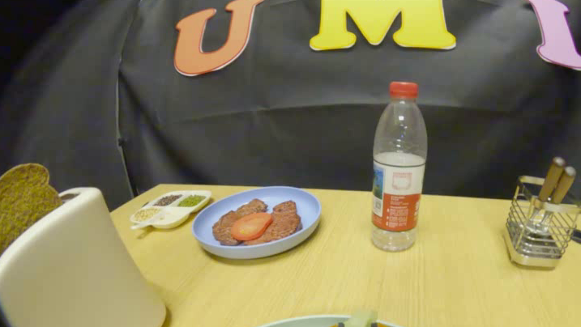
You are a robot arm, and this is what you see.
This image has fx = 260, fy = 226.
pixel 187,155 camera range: 79 cm.
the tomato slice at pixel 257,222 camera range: 38 cm.
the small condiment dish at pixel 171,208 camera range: 51 cm.
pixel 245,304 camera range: 24 cm.
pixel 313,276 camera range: 28 cm.
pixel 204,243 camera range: 33 cm.
